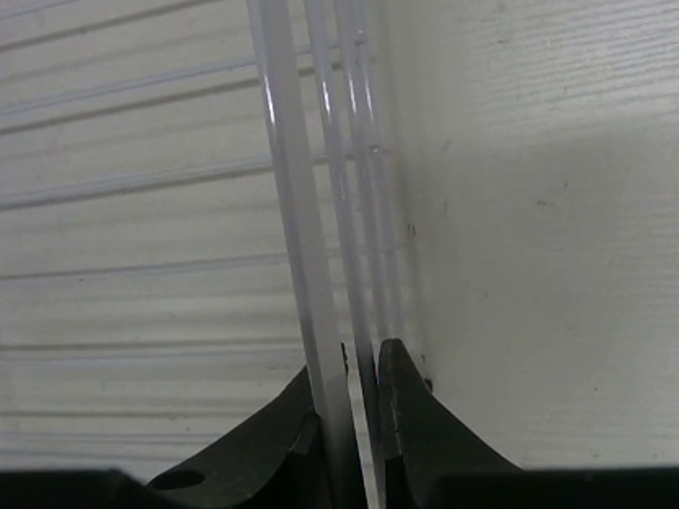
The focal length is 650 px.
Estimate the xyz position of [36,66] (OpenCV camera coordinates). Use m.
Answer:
(-0.112, -0.070, 0.248)

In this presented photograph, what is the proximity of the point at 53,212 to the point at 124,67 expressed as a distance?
0.066m

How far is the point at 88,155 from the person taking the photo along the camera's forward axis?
0.247 meters

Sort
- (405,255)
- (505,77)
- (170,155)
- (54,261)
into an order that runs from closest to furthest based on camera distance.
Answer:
1. (505,77)
2. (405,255)
3. (170,155)
4. (54,261)

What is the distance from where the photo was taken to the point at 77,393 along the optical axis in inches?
10.77

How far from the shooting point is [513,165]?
190 mm

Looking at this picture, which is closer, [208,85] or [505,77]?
[505,77]

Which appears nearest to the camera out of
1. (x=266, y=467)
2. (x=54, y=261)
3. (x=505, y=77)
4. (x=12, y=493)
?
(x=12, y=493)

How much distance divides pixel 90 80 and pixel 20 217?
0.215ft

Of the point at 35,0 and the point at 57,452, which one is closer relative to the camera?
the point at 35,0

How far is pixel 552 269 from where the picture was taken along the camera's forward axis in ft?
0.627

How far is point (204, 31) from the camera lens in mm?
220

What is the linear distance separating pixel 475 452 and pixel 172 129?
182 millimetres

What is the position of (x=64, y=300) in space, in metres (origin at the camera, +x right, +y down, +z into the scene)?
(-0.110, 0.019, 0.266)

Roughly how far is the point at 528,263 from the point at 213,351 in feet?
0.396

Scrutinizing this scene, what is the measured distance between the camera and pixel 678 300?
0.179 metres

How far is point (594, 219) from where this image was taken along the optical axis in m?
0.184

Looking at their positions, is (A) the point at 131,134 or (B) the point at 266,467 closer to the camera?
(B) the point at 266,467

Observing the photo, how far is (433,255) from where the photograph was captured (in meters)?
0.204

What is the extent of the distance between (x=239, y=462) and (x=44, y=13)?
21.9 cm

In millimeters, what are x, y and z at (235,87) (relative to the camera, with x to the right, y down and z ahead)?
(-34, -56, 219)

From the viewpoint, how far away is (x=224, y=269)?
0.772ft

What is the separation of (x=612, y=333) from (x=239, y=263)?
0.126 metres
